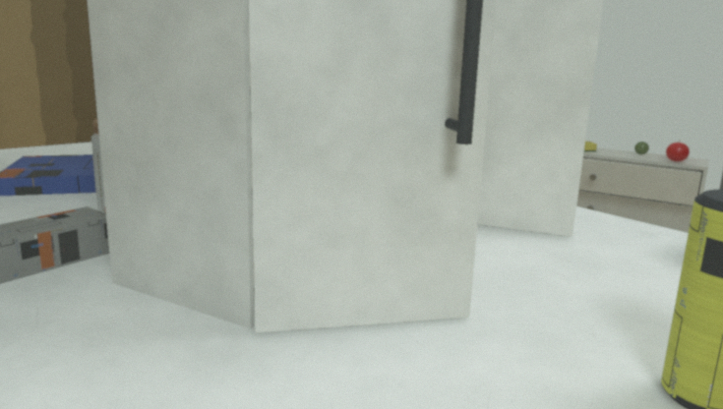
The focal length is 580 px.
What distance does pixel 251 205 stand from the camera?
0.426 meters

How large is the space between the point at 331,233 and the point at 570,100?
0.367m

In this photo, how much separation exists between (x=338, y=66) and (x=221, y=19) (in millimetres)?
87

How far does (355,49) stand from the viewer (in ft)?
1.303

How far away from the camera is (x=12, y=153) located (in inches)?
42.42

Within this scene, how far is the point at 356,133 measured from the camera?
1.355 feet

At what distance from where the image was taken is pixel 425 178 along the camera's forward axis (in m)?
0.434

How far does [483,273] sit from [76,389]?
0.369m

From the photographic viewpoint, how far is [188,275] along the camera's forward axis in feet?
1.546

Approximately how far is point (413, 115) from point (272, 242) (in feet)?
0.451

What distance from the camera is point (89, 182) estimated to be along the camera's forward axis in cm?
81.9

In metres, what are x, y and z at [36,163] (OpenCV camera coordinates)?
(-0.496, -0.062, 0.881)

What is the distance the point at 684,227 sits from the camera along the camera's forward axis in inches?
83.57

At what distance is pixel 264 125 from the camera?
398 mm

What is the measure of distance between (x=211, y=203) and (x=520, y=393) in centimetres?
25.8

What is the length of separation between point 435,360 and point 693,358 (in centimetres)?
16.2

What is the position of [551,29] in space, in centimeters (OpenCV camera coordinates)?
(21.0, -19.3, 64.1)

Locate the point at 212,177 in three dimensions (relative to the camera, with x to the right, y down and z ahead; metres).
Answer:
(-0.112, -0.020, 0.434)
